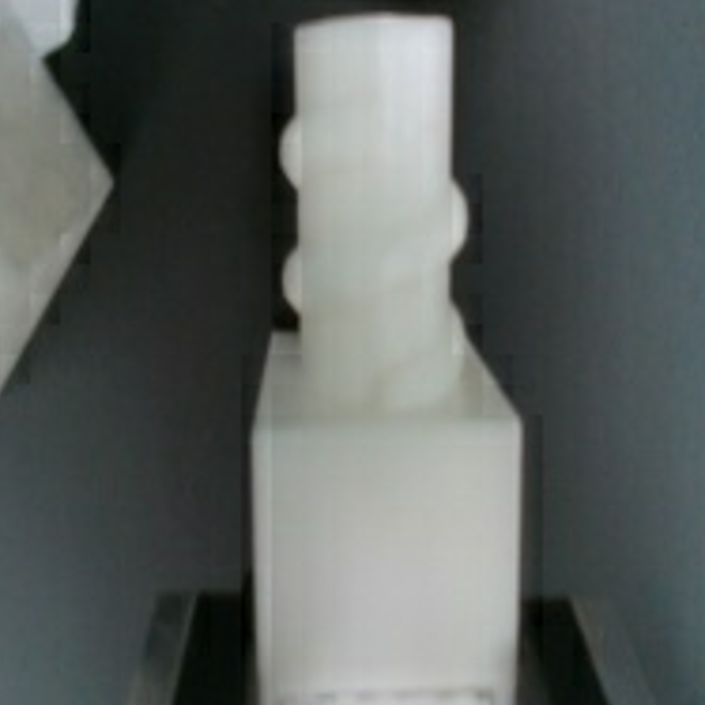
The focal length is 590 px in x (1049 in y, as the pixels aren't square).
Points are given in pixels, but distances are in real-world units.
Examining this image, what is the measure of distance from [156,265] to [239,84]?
21 millimetres

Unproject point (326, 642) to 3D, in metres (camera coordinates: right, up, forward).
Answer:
(-0.003, -0.017, 0.062)

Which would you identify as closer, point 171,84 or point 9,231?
point 9,231

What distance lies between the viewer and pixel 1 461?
0.320 feet

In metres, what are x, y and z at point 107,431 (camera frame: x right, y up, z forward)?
(-0.040, -0.007, 0.098)

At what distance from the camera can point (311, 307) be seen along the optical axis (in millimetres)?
61

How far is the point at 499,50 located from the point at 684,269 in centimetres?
3.7

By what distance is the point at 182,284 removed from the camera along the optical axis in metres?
0.094

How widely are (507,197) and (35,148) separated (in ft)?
0.221

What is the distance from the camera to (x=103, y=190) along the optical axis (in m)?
0.086

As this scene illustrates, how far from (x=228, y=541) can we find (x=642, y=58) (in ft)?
0.260

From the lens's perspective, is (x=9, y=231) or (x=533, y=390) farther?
(x=533, y=390)

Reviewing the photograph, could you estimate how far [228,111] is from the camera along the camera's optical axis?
89 mm

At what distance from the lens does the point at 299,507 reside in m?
0.059

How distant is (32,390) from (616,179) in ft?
0.312

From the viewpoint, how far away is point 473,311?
3.83 inches

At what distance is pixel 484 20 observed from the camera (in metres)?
0.089

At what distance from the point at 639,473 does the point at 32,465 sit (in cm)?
10.2

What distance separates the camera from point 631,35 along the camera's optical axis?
90 mm

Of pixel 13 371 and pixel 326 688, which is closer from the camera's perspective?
pixel 326 688

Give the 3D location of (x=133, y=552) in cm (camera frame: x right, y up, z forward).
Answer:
(-3.7, -1.9, 10.2)
